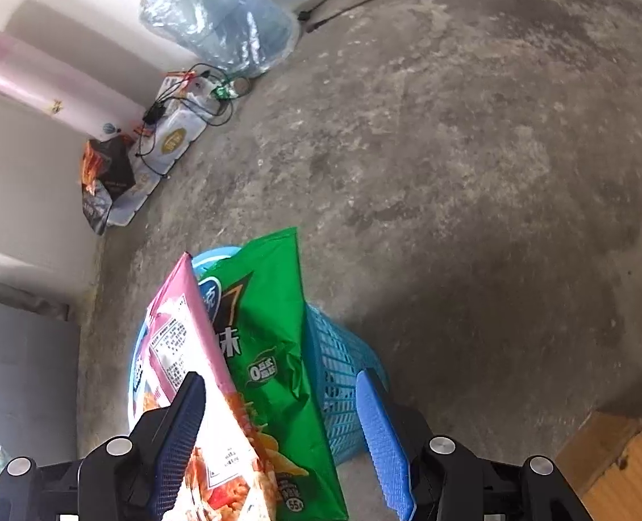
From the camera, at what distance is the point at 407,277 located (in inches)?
17.25

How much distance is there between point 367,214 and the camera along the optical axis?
19.83 inches

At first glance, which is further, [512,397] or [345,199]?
[345,199]

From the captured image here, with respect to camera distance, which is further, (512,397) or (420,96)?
(420,96)

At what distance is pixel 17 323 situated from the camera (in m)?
0.813

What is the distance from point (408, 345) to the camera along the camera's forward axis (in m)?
0.406

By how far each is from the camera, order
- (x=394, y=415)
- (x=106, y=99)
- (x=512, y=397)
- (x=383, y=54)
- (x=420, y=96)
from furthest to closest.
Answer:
(x=106, y=99), (x=383, y=54), (x=420, y=96), (x=512, y=397), (x=394, y=415)

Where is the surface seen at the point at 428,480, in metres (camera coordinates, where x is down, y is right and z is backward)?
(0.053, 0.028, -0.071)

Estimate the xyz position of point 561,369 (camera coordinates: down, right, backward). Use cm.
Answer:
(10.7, 26.2, -29.7)

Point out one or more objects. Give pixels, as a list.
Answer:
- wooden stool [637,482]
- pink bag [211,431]
- green bag [278,368]

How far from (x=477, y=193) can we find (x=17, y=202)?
4.217 feet

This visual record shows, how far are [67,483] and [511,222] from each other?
45.4cm

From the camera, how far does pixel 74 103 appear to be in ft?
2.562

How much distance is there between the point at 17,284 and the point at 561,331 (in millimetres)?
1424

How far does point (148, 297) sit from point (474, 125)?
0.772m

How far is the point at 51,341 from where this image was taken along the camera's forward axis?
903mm

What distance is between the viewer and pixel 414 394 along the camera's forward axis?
0.383 meters

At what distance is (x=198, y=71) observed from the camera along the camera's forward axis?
852mm
